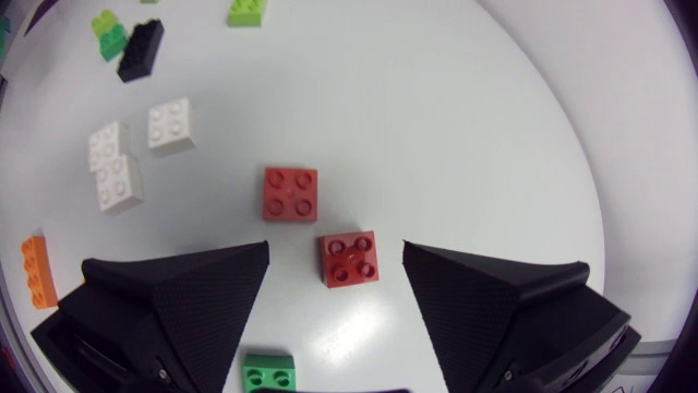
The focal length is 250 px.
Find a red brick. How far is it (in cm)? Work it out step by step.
Location: (349, 259)
Edge pixels: (345, 234), (351, 284)
Size in the image = √((351 - 345)² + (284 - 234)²) = 50 px
Real size ≈ 3.0 cm
Distance = focal length × real size / size in the image = 250 × 3.0 / 50 = 15.0 cm
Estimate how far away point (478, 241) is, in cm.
18.6
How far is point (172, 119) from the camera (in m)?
0.13
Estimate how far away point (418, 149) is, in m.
0.19
